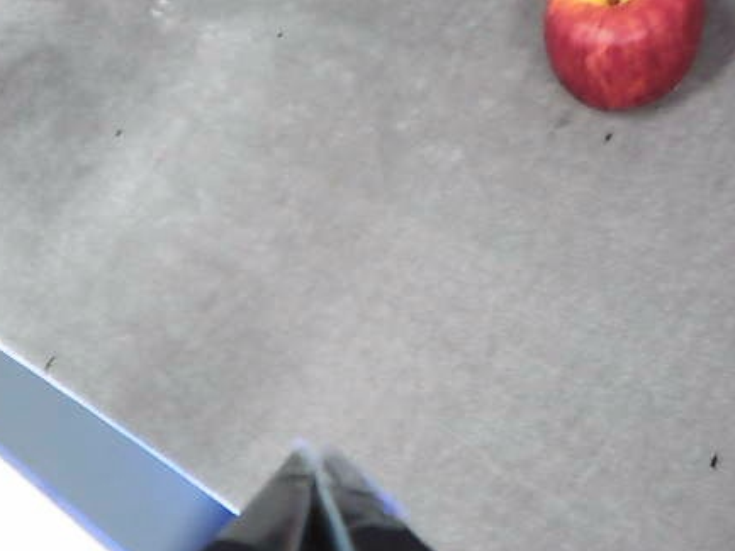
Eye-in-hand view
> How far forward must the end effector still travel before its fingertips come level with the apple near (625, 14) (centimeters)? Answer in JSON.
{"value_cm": 25}
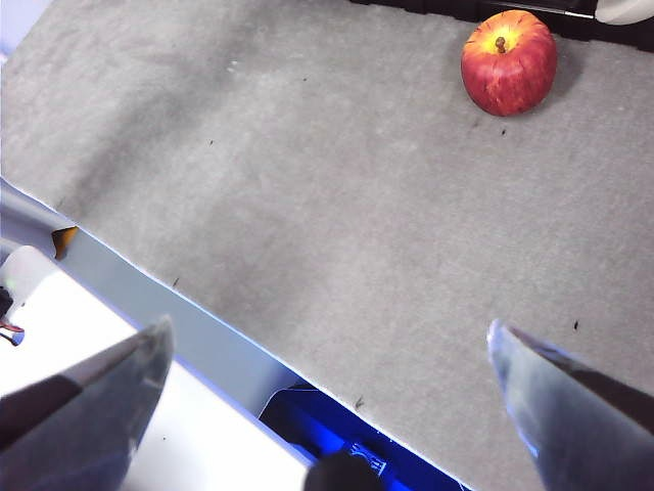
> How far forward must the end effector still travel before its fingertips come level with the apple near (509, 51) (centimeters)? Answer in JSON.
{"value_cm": 25}
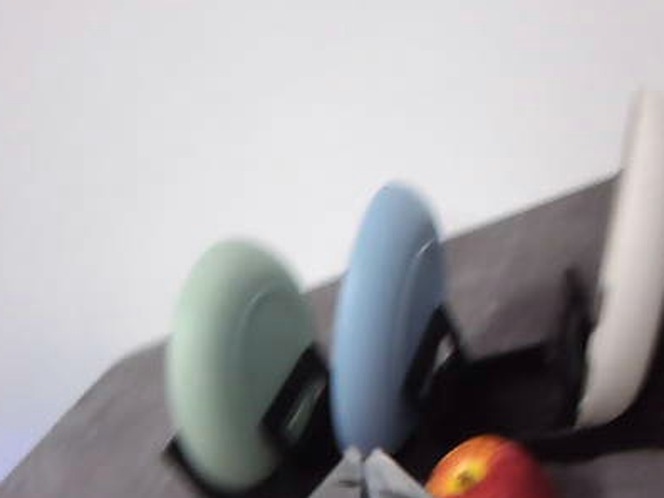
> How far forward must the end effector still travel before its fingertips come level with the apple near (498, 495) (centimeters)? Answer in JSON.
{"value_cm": 21}
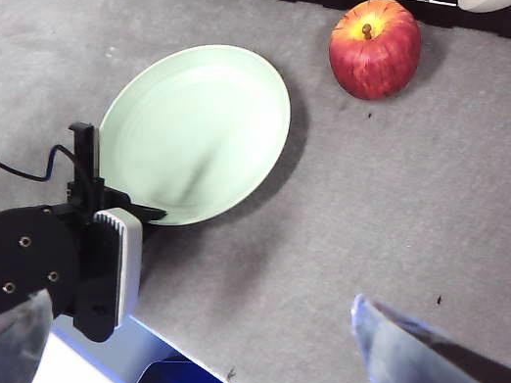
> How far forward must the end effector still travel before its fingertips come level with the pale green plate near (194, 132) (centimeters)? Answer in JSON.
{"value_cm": 34}
